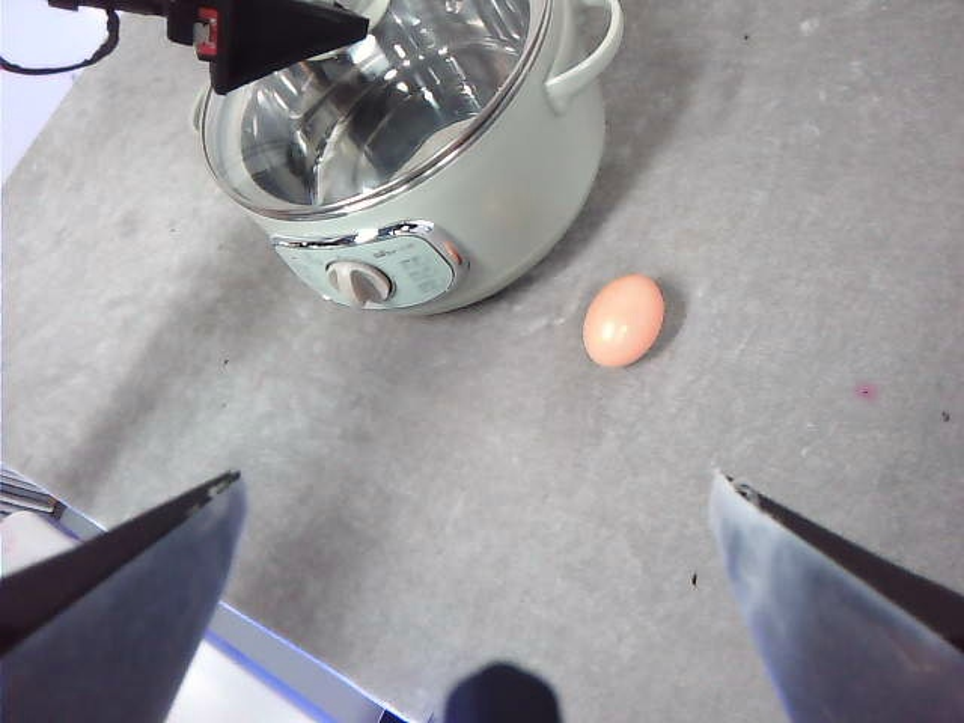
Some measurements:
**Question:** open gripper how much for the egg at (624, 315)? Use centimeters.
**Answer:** 4.4cm or so.

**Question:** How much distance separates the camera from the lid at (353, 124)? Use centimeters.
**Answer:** 49.6cm or so.

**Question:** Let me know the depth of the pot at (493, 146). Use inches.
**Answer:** Roughly 14.2in.

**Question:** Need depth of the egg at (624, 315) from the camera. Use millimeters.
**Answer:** The depth is 390mm.

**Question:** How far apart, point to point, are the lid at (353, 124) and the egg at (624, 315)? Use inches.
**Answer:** 10.0in

